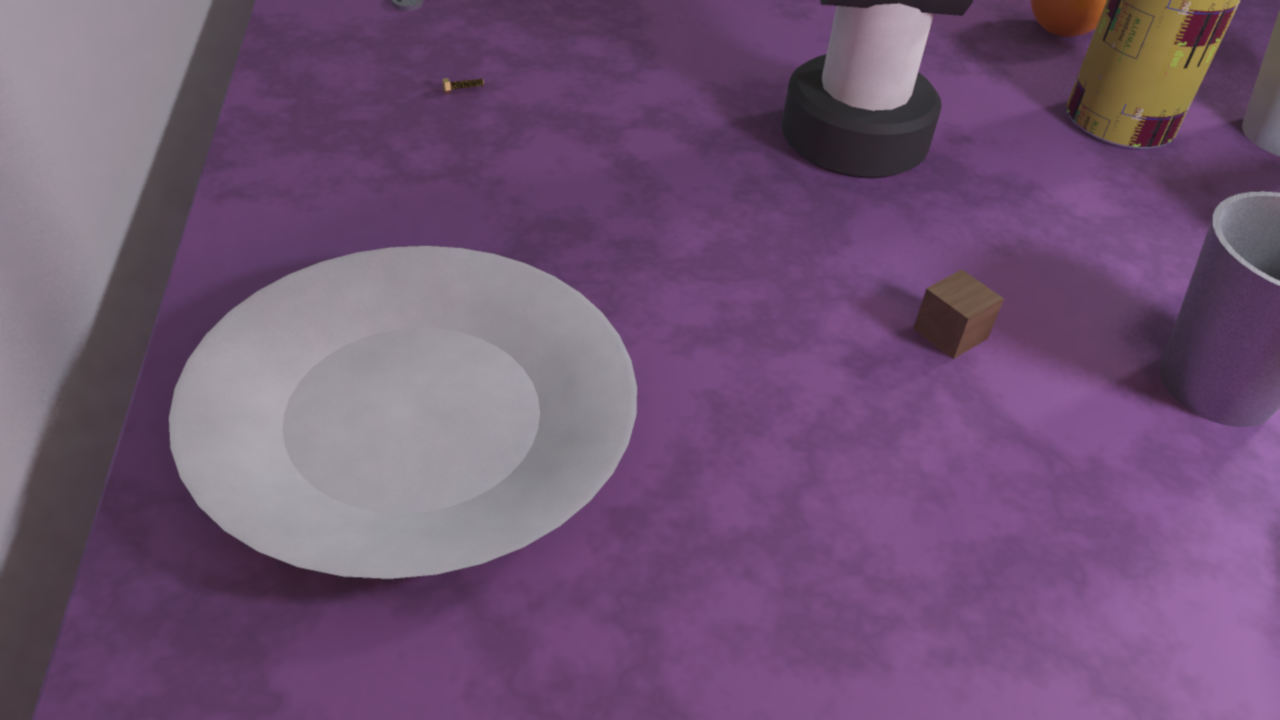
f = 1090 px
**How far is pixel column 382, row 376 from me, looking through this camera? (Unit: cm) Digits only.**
46.8

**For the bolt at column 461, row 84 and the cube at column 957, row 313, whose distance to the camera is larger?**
bolt

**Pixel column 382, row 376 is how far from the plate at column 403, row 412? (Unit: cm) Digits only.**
2.4

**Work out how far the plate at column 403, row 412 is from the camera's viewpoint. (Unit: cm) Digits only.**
45.4

